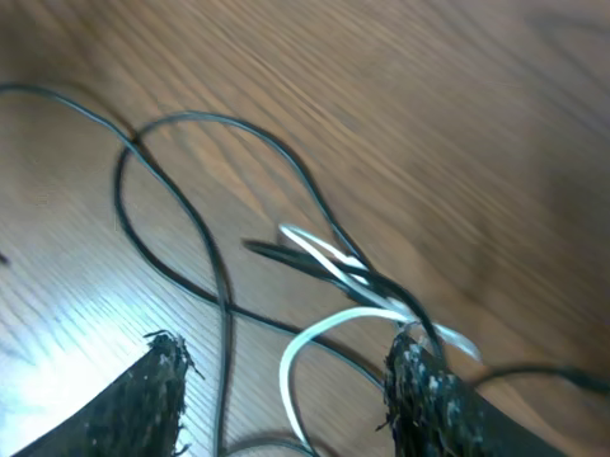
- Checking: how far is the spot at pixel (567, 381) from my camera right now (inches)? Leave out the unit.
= 10.9
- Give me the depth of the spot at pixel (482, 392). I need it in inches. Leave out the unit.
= 10.8
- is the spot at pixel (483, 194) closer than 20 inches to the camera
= Yes.
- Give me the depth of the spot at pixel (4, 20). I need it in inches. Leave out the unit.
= 12.3
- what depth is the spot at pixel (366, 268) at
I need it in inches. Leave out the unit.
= 11.3
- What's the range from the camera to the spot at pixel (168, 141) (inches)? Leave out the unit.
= 11.8
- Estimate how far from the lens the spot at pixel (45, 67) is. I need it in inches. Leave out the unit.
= 12.1
